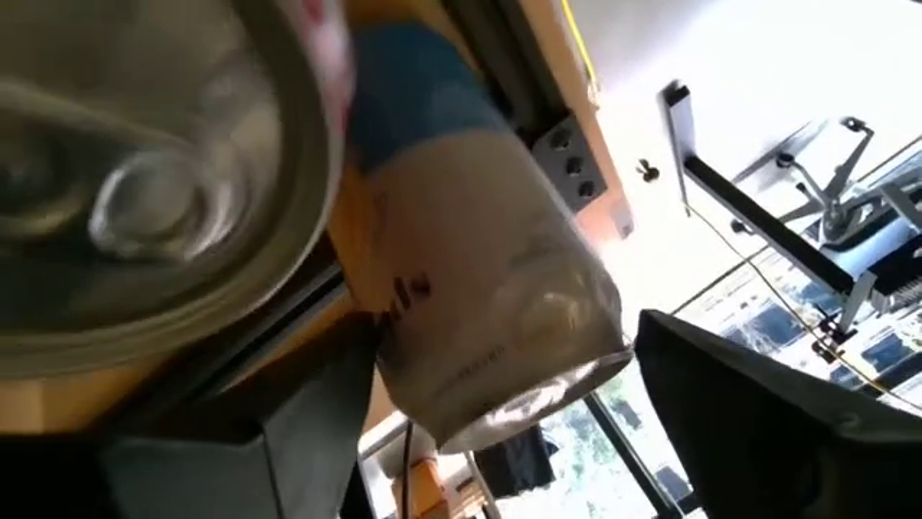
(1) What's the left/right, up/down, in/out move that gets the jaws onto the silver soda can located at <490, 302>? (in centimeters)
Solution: Left 0.4 centimeters, up 1.3 centimeters, back 0.6 centimeters
